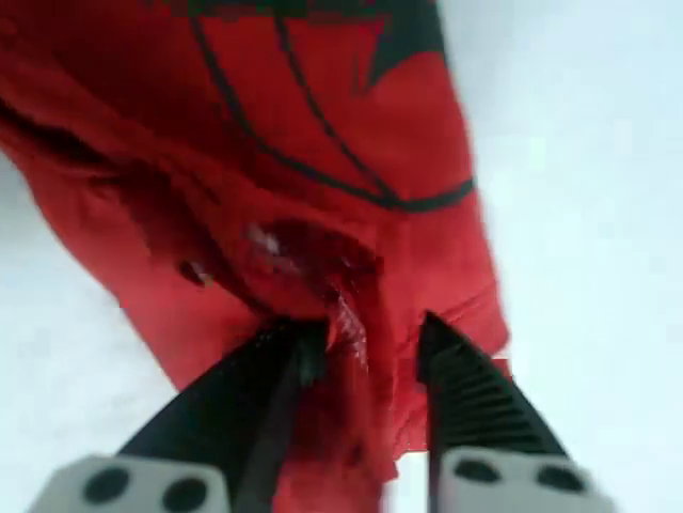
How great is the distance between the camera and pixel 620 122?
0.572 ft

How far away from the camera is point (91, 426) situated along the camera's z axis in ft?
0.517

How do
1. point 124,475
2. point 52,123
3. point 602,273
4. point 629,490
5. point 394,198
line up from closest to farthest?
1. point 124,475
2. point 52,123
3. point 394,198
4. point 602,273
5. point 629,490

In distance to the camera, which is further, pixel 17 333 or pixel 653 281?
pixel 653 281

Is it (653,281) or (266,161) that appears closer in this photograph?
(266,161)

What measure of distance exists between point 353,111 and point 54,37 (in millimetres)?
74

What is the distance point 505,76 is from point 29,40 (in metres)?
0.133

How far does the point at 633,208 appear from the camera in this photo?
0.623 feet

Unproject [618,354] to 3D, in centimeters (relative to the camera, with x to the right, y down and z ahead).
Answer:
(11.9, 4.4, 21.6)

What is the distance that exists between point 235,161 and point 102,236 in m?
0.039

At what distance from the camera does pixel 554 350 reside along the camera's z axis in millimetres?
205

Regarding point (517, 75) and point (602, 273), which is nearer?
point (517, 75)

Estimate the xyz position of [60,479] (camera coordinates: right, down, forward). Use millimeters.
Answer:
(-43, 33, 71)

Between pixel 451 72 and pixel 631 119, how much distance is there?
0.245 feet

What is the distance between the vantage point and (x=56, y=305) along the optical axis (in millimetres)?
142

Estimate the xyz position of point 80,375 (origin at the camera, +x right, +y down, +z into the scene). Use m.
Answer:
(-0.085, 0.037, 0.151)

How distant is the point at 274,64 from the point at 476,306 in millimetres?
97

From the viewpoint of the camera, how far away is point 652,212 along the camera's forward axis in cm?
19.3

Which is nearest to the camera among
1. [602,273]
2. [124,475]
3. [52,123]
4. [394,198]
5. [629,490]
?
[124,475]

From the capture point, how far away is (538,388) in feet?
0.689

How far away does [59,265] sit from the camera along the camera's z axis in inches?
5.45

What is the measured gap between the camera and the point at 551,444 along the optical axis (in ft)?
0.280

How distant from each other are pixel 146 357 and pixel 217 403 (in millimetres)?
72
